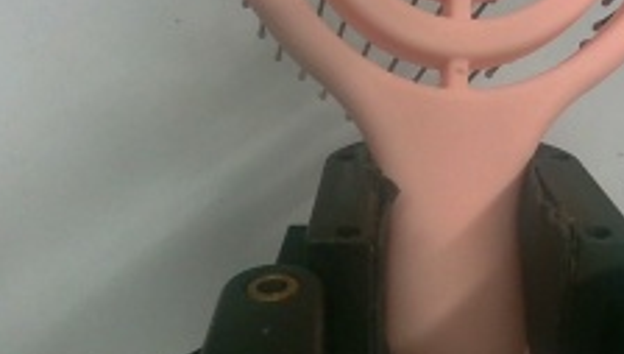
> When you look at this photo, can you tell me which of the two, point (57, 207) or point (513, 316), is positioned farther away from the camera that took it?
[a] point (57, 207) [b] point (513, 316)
[a]
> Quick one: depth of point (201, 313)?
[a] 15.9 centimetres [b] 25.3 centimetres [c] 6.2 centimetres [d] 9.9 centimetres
[a]
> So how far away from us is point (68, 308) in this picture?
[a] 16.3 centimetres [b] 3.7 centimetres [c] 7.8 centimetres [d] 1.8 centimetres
[a]
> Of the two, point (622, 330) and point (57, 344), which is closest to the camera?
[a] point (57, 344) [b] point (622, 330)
[b]
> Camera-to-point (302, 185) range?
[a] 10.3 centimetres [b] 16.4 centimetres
[b]
